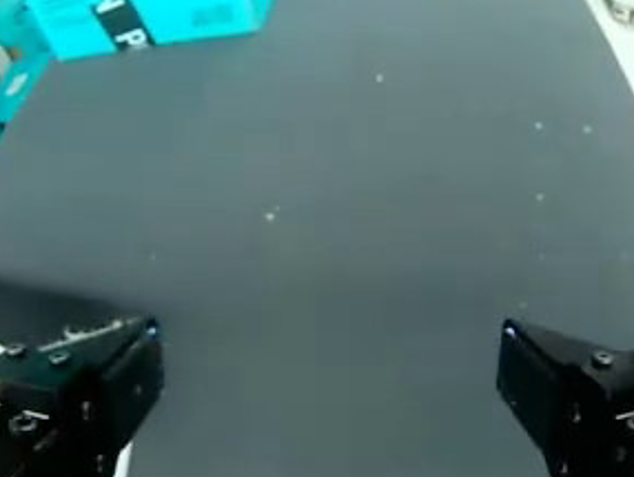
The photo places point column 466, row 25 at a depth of 0.424 m.
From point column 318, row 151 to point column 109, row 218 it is 0.181 m.
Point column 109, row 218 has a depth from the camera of 0.363 m.
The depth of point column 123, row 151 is 0.402 m.
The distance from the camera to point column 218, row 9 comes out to 0.442 m.
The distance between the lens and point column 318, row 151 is 0.365 m.
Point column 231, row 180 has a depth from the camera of 0.363 m.
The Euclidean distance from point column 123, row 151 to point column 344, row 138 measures 0.205 m.
